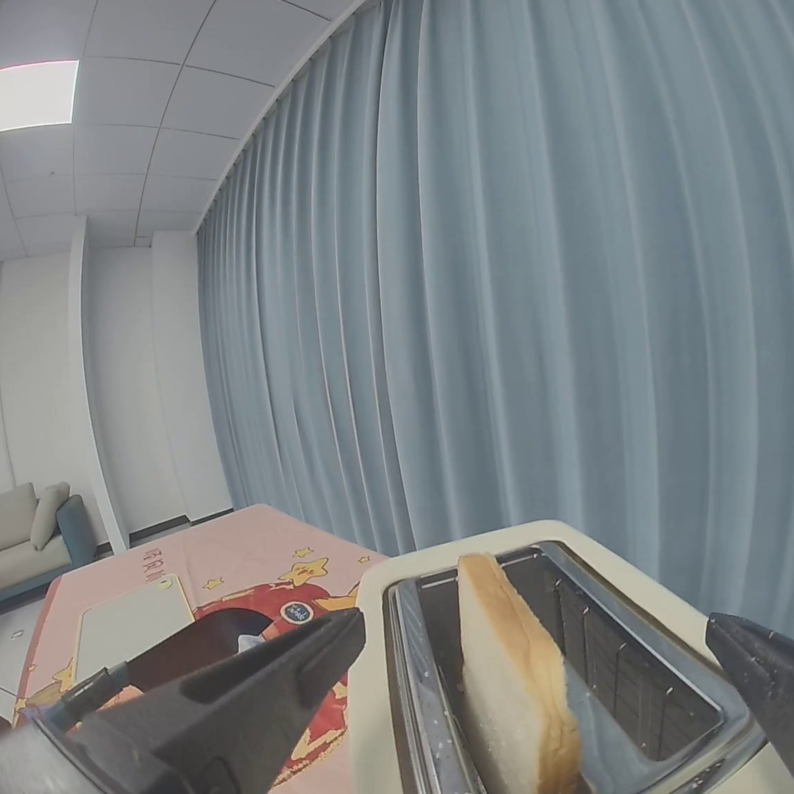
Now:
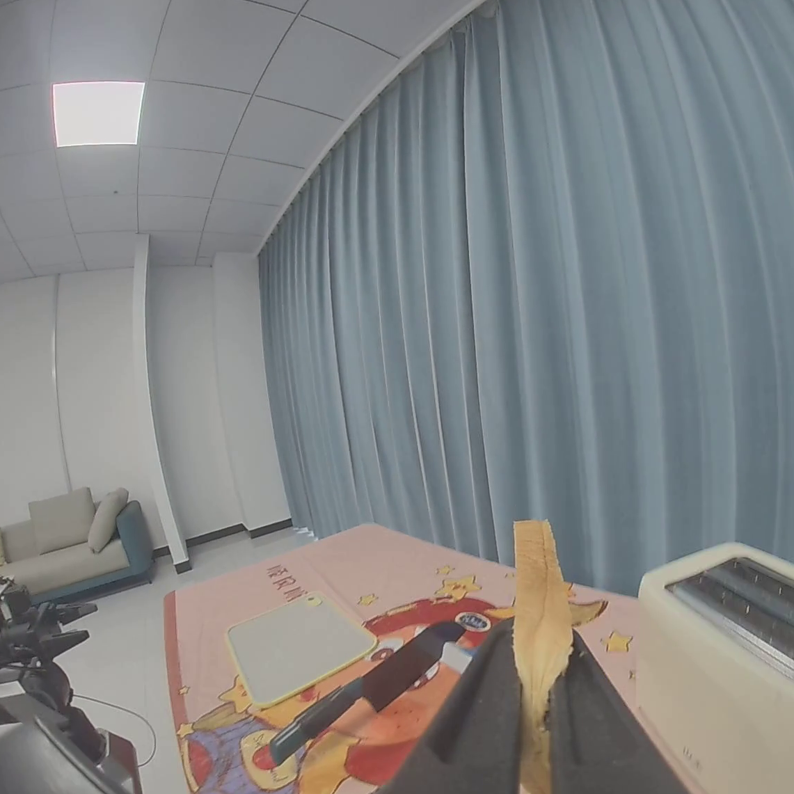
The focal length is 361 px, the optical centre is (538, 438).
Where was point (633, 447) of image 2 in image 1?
[543, 414]
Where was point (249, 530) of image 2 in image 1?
[191, 521]
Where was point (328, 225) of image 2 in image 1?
[256, 197]
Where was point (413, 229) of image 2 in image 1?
[330, 193]
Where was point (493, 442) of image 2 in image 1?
[401, 416]
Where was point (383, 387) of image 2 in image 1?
[302, 363]
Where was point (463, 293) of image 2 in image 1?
[371, 255]
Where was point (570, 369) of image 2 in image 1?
[478, 331]
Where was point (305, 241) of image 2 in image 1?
[237, 216]
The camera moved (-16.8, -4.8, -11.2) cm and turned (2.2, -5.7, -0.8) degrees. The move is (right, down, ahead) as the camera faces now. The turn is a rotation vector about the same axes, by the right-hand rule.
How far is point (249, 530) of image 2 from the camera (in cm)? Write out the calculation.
In image 1: (191, 521)
Lens distortion: too large to triangulate
Estimated depth ≈ 293.6 cm
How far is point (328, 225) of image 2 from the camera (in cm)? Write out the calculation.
In image 1: (256, 197)
Lens distortion: too large to triangulate
Estimated depth ≈ 188.1 cm
